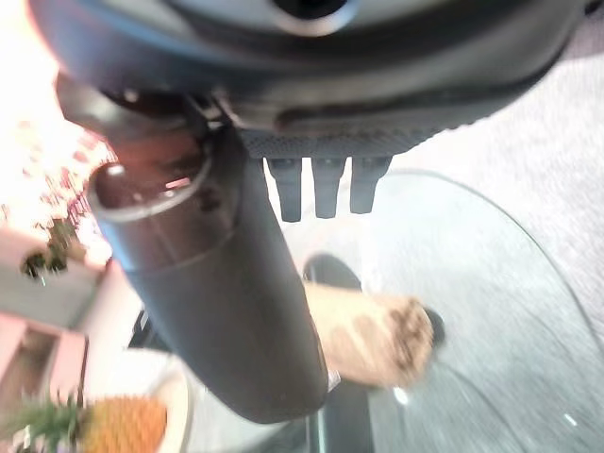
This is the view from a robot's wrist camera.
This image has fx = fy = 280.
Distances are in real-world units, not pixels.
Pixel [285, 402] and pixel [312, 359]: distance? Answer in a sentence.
I get 18 mm.

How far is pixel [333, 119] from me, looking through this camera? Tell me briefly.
55 mm.

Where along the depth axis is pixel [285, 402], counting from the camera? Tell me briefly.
Looks like 104 mm.

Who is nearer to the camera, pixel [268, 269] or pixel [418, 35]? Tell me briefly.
Pixel [418, 35], it seems.

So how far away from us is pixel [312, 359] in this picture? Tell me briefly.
Somewhere near 107 mm.

